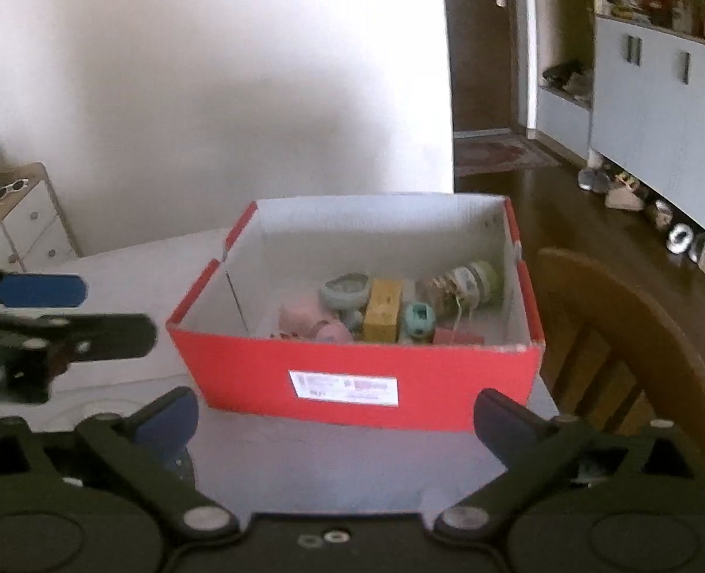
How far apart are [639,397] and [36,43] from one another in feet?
5.11

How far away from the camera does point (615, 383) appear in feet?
1.46

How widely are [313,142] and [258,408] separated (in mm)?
1028

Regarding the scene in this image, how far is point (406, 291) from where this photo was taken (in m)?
0.49

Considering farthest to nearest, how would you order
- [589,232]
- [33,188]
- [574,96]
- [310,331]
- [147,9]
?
[574,96]
[589,232]
[33,188]
[147,9]
[310,331]

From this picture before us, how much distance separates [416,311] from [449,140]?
1.04 m

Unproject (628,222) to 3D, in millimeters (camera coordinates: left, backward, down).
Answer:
(-1414, -1900, -325)

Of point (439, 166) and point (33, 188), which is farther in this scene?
point (439, 166)

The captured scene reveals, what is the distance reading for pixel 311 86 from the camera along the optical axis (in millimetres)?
1143

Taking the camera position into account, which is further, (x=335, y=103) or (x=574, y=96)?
(x=574, y=96)

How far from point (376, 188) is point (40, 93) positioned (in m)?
1.11

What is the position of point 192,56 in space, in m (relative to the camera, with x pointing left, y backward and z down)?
(0.433, -1.025, -0.634)

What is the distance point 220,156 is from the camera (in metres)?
1.22

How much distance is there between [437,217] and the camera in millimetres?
449

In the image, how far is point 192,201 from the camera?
1.29 meters

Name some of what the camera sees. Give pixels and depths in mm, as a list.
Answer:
- dark doorway (483,36): 2504 mm

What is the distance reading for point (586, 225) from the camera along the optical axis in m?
1.92

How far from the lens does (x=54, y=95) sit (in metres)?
0.98
